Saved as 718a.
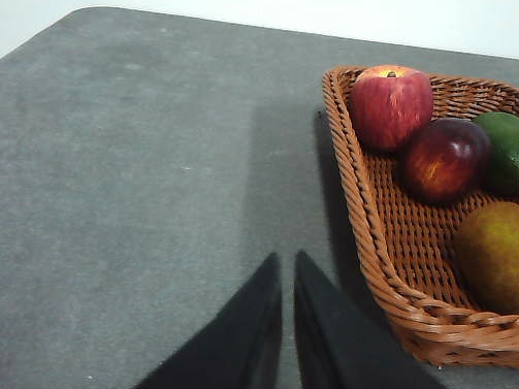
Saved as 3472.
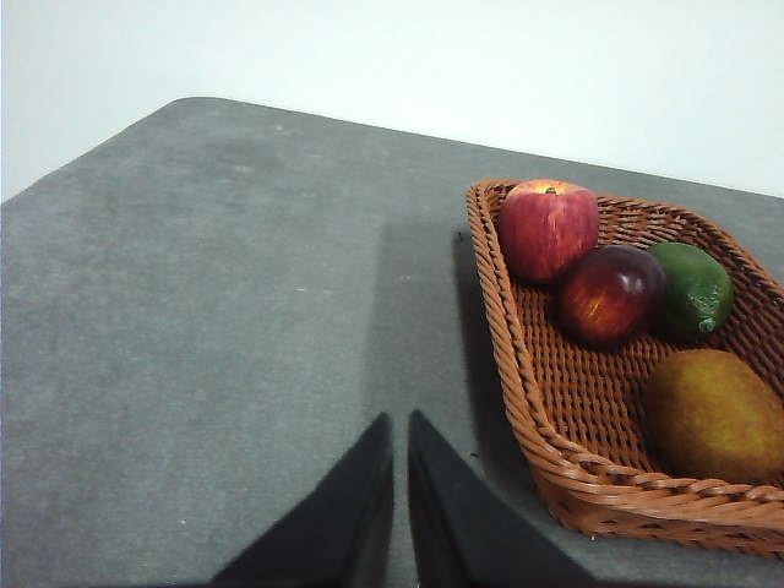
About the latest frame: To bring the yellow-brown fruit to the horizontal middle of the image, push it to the left.
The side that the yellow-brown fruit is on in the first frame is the right.
